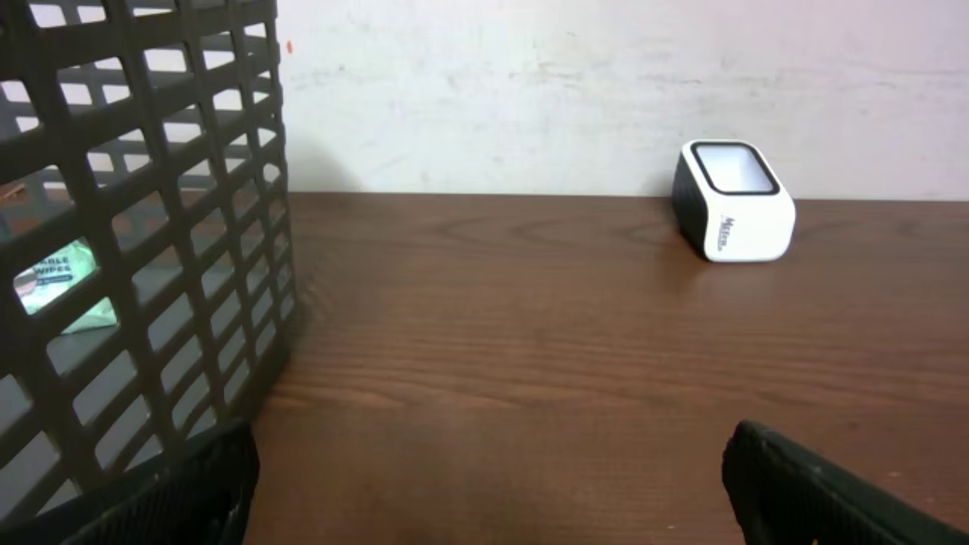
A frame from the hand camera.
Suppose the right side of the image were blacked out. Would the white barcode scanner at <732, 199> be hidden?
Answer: yes
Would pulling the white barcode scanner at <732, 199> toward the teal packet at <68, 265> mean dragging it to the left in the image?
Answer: yes
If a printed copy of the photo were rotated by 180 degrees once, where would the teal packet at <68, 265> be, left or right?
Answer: right
